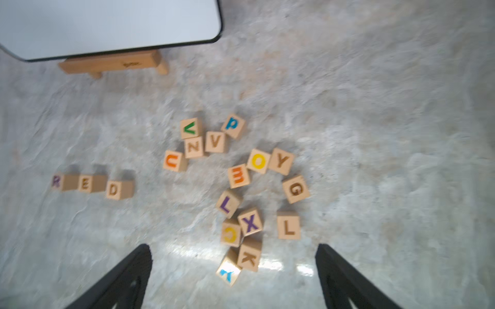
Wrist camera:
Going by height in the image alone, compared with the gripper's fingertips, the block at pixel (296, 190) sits higher.
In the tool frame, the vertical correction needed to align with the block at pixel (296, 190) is 2.5 in down.
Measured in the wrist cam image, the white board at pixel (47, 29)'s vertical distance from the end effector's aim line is 5.2 in up.
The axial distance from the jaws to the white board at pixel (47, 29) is 10.6 in.
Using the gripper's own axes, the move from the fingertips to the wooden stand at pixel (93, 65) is 10.0 in left, 3.3 in up and 10.8 in forward.
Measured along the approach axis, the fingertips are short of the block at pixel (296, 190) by 5.4 in.
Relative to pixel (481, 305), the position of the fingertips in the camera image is higher.
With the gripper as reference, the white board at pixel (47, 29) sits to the left.
